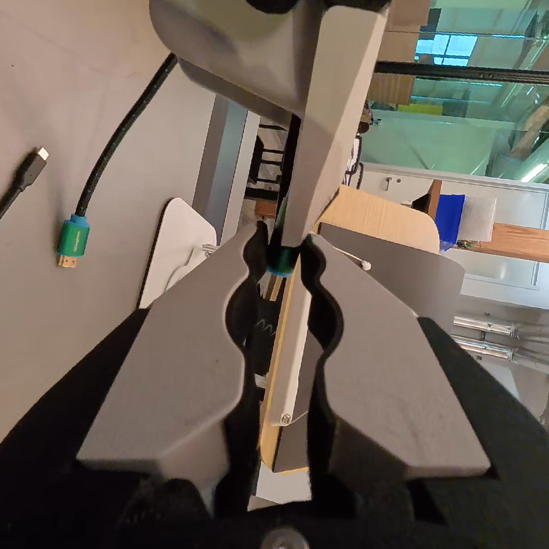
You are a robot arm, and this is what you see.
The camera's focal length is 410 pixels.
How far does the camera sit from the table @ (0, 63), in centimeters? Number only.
25.1

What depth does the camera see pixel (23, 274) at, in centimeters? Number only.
29.5

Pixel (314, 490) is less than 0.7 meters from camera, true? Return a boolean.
True

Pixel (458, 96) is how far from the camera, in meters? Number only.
4.680

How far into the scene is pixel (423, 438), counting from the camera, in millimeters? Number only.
67

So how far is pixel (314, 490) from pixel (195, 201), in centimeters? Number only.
36.4

